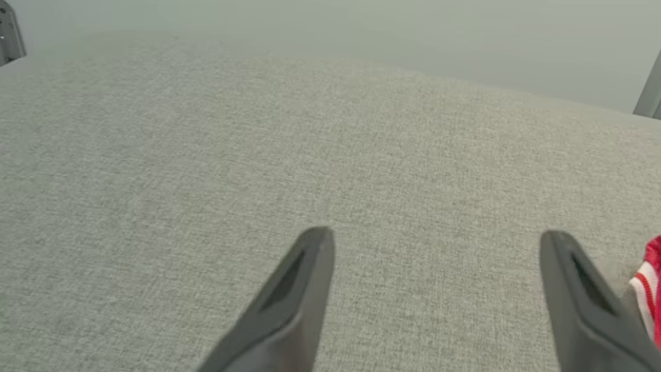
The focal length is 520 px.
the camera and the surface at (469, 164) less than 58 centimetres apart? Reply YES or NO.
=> YES
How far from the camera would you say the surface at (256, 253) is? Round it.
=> 24 centimetres
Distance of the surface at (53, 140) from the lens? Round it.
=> 32 centimetres
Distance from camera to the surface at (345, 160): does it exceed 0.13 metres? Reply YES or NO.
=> YES
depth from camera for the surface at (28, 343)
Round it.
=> 20 centimetres
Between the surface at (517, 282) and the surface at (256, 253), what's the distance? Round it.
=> 12 centimetres
